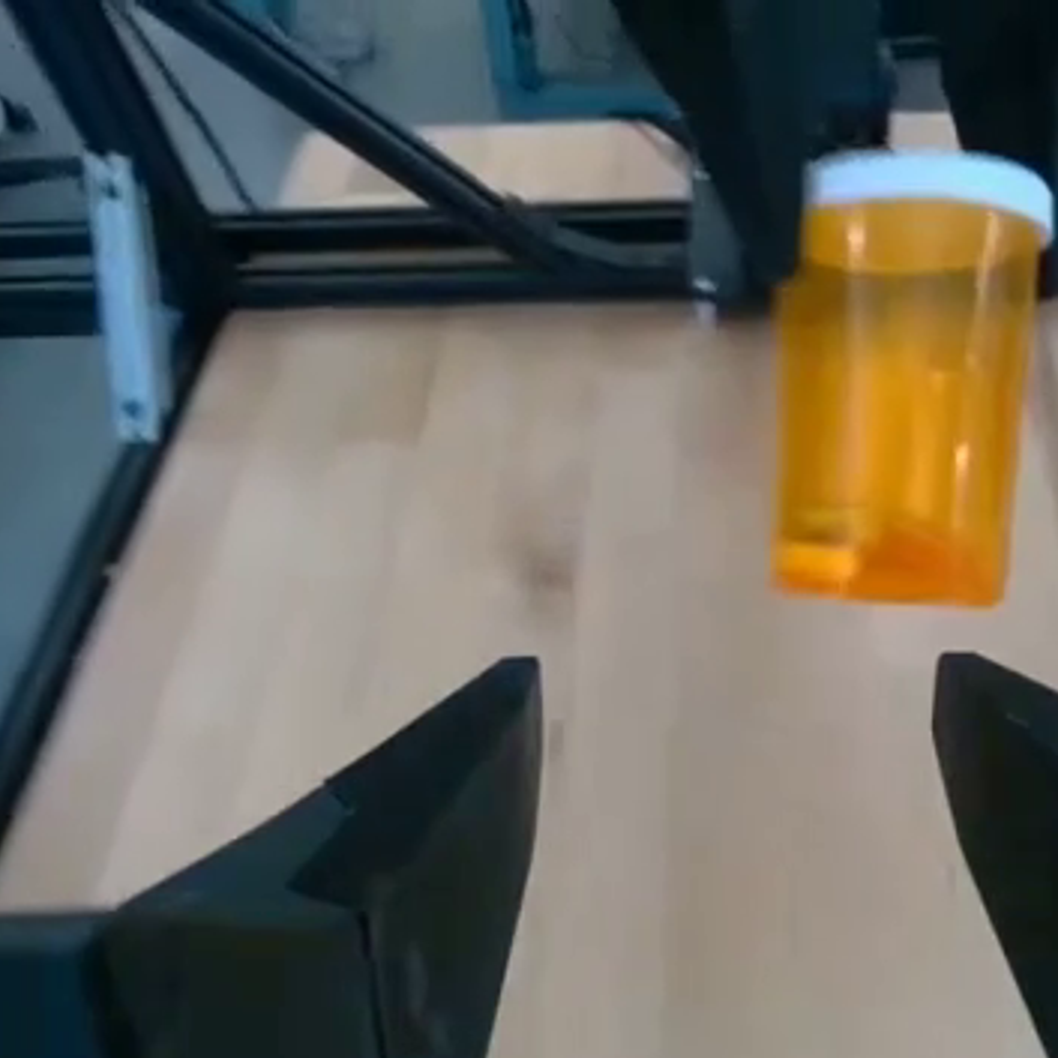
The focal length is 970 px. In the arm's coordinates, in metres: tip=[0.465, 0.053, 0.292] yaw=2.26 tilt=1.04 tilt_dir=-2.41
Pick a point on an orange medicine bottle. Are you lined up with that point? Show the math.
Orange medicine bottle: at (909, 394)
Where the gripper would land if it went straight down: below the image
Error right in the image: about 0.025 m
Error up in the image: about 0.053 m
Image right, in the arm's axes = (cos(yaw), sin(yaw)) = (cos(2.26), sin(2.26)) = (-0.636, 0.772)
Image up, in the arm's axes = (-sin(yaw), cos(yaw)) = (-0.772, -0.636)
Move = error right * image right + error up * image up = 0.025 * (-0.636, 0.772) + 0.053 * (-0.772, -0.636) = (-0.057, -0.014) m
New position = tip + move = (0.465, 0.053) + (-0.057, -0.014) = (0.408, 0.039) m
Length of the move = sqrt((-0.057)^2 + (-0.014)^2) = 0.059 m
Lined up (within 0.02 m)? 0.059 >= 0.02, so no
